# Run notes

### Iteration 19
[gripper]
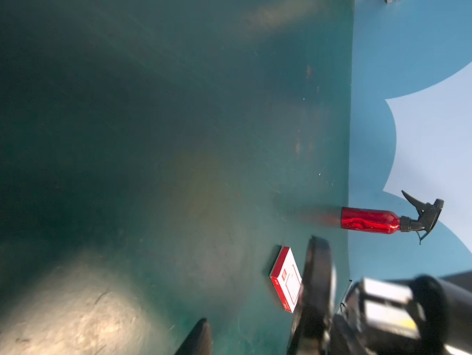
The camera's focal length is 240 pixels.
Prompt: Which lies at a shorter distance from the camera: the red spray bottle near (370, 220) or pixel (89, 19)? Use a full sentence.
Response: In the comparison between the red spray bottle near (370, 220) and pixel (89, 19), the closer to the camera is pixel (89, 19).

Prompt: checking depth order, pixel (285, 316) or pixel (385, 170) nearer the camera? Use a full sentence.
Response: Of the two, pixel (285, 316) and pixel (385, 170), the one nearest the camera is pixel (285, 316).

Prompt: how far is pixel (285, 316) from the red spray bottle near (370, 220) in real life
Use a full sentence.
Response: distance from the red spray bottle near (370, 220) to pixel (285, 316) is roughly 29 cm

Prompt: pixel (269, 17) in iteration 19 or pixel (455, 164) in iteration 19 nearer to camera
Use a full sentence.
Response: Of pixel (269, 17) in iteration 19 and pixel (455, 164) in iteration 19, the lower depth value goes to pixel (269, 17) in iteration 19.


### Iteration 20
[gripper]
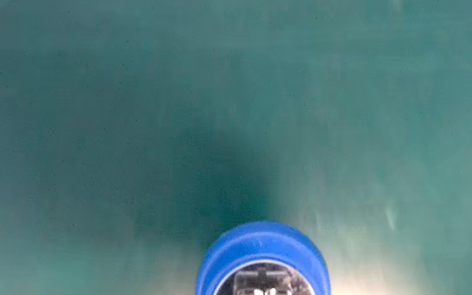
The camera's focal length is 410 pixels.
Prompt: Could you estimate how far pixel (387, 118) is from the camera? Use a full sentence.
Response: From where the picture was taken, pixel (387, 118) is about 14 cm away.

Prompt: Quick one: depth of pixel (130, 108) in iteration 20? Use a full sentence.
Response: The estimated depth of pixel (130, 108) in iteration 20 from the camera is 14 cm.


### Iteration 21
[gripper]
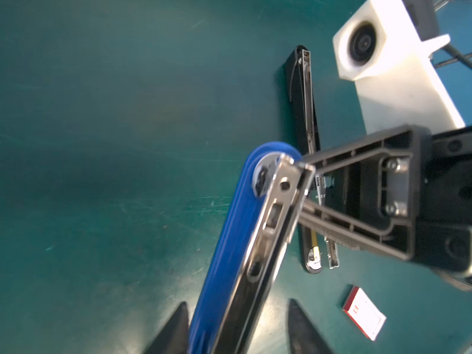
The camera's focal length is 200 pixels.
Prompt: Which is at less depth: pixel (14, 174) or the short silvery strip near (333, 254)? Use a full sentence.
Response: Of pixel (14, 174) and the short silvery strip near (333, 254), nearest the camera position is pixel (14, 174).

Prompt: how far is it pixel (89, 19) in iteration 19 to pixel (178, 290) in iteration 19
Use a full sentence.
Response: The Euclidean distance from pixel (89, 19) in iteration 19 to pixel (178, 290) in iteration 19 measures 14 cm.

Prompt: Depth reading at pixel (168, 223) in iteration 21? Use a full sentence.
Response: Looking through the camera, pixel (168, 223) in iteration 21 is about 21 cm away.


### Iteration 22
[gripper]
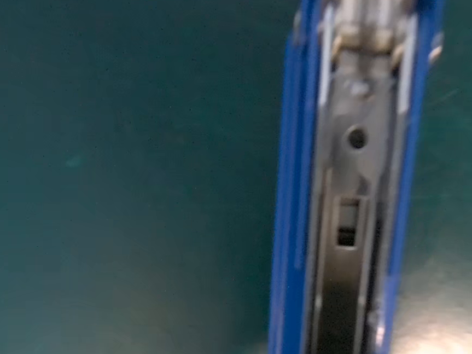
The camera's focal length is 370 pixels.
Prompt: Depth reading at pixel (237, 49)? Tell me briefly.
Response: The camera is separated from pixel (237, 49) by 10 cm.

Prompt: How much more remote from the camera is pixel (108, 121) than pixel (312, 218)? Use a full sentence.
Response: The offset in depth of pixel (108, 121) relative to pixel (312, 218) is 4 cm.

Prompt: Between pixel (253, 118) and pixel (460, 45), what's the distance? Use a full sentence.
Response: The real-world distance between pixel (253, 118) and pixel (460, 45) is approximately 5 cm.

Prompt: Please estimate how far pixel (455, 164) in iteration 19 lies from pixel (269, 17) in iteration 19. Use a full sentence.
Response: The real-world distance between pixel (455, 164) in iteration 19 and pixel (269, 17) in iteration 19 is approximately 51 cm.

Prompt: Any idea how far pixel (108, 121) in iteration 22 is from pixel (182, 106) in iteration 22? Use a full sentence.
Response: Taking depth into account, pixel (108, 121) in iteration 22 and pixel (182, 106) in iteration 22 are 2 cm apart.

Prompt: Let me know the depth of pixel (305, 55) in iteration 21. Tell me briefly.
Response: The camera depth at pixel (305, 55) in iteration 21 is 28 cm.

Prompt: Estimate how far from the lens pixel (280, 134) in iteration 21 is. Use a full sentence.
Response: Measured from the camera, pixel (280, 134) in iteration 21 is 28 cm away.

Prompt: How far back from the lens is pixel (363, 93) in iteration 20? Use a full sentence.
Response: From the lens, pixel (363, 93) in iteration 20 is about 14 cm away.

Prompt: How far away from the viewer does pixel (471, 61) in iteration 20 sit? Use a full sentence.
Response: Looking through the camera, pixel (471, 61) in iteration 20 is about 14 cm away.

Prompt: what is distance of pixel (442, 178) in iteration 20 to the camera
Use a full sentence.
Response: Pixel (442, 178) in iteration 20 has a depth from the camera of 14 cm.

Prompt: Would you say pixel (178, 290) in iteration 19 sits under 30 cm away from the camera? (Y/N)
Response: Y

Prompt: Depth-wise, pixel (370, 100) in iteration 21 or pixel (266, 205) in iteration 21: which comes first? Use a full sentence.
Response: Out of pixel (370, 100) in iteration 21 and pixel (266, 205) in iteration 21, closest to the camera is pixel (266, 205) in iteration 21.

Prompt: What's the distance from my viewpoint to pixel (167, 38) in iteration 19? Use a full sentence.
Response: The distance from the camera to pixel (167, 38) in iteration 19 comes out to 14 cm.

